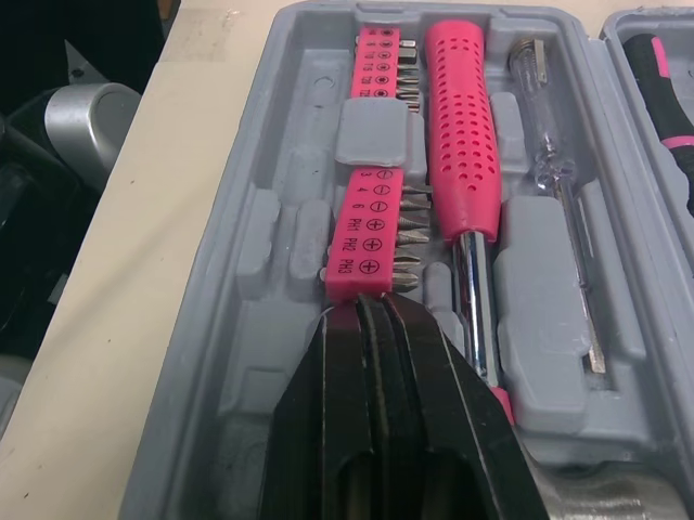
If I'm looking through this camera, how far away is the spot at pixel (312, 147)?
About 15.0 cm.
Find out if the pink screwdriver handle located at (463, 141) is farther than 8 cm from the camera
Yes.
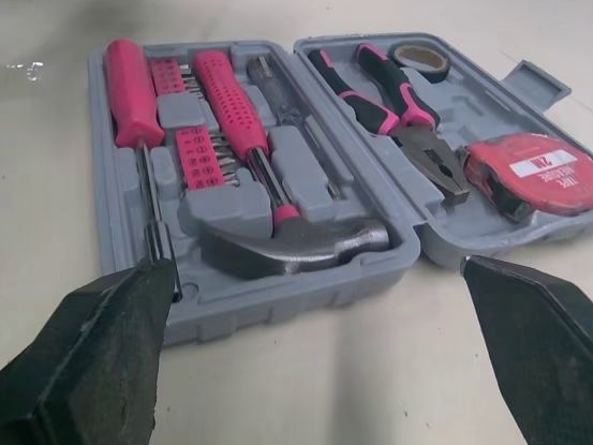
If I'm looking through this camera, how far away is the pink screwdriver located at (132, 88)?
About 21.4 cm.
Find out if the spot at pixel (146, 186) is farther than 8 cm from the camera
Yes.
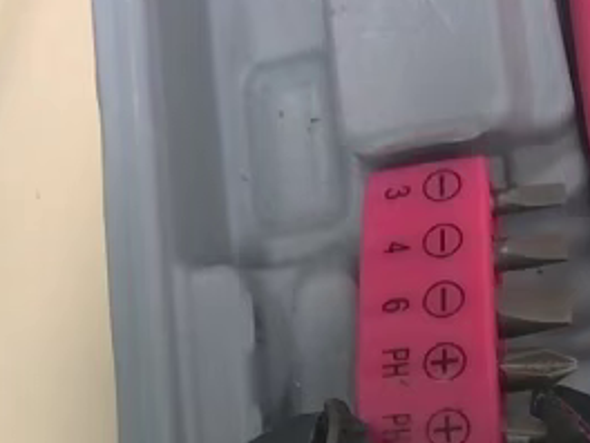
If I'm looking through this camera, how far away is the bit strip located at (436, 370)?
About 9.4 cm.
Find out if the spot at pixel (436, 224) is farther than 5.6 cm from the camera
Yes.
